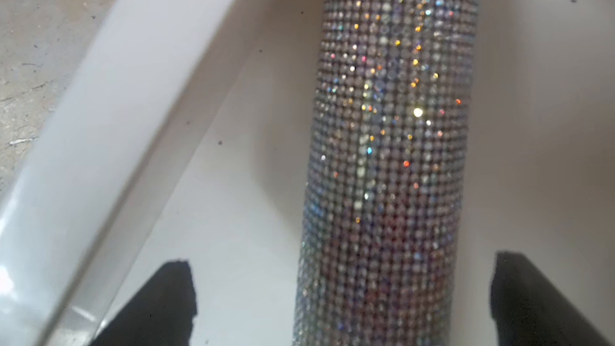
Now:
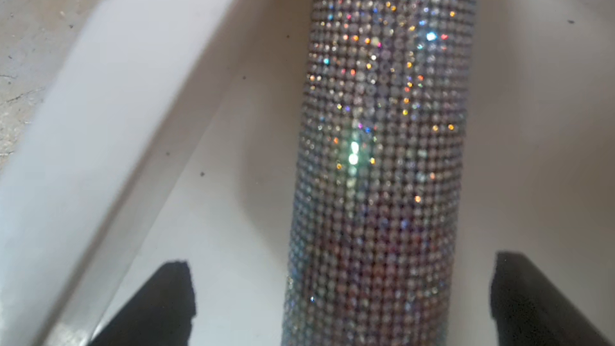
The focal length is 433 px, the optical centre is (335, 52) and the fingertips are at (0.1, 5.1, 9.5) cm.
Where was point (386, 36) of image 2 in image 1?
[397, 2]
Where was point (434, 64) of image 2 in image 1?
[441, 28]
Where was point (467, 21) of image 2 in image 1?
out of view
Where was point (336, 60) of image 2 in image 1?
[350, 26]
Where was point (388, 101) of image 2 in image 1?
[398, 66]
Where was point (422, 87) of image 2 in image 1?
[430, 51]
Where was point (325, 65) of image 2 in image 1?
[339, 31]
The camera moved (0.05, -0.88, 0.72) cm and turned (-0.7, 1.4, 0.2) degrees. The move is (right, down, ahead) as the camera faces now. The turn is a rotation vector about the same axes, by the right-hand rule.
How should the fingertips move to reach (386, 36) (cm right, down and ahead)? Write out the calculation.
Match in image 1: (397, 2)
Lens distortion: small
Without the rotation = (397, 2) rotated by (0.7, -1.4, -0.2) degrees = (386, -3)
Shift in y = -3 − 36 = -39 px
Pixels from centre = -3 − 52 = -55 px
Depth = (focal length × move down − pixels from centre × move ahead) ÷ shift = (433 × (-0.88) − (-55) × 0.72) ÷ (-39) = (-381.04 − (-39.6)) ÷ (-39) = -341.44 ÷ (-39) = 8.8 cm
Right of the camera = (x − centre x) × depth ÷ focal length = (386 − 335) × 8.8 ÷ 433 = 1.0 cm
Down from the camera = (y − centre y) × depth ÷ focal length = (36 − 52) × 8.8 ÷ 433 = -0.3 cm
From the fingertips = (right, down, depth) − fingertips = (1.0, -0.3, 8.8) − (0.1, 5.1, 9.5) = (0.9, -5.4, -0.7) cm
Is that point where the fingertips would close? no
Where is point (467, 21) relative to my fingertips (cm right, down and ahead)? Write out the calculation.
Match in image 1: out of view, so can't triangulate
Depth by eye ≈ 10.0 cm
Right of the camera = (x − centre x) × depth ÷ focal length = (467 − 335) × 10.0 ÷ 433 = 3.0 cm
Down from the camera = (y − centre y) × depth ÷ focal length = (21 − 52) × 10.0 ÷ 433 = -0.7 cm
From the fingertips = (right, down, depth) − fingertips = (3.0, -0.7, 10.0) − (0.1, 5.1, 9.5) = (2.9, -5.8, 0.5) cm
Is that point where the fingertips would close? no
